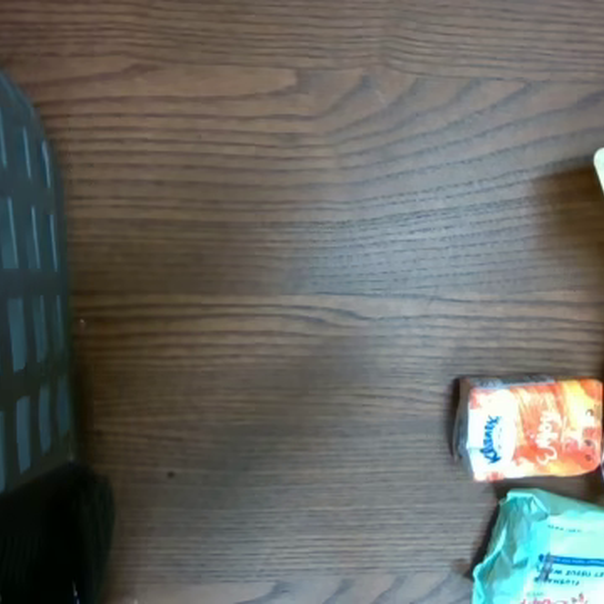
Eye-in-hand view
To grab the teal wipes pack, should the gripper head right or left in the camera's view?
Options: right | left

right

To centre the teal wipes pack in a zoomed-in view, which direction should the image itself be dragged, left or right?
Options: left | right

left

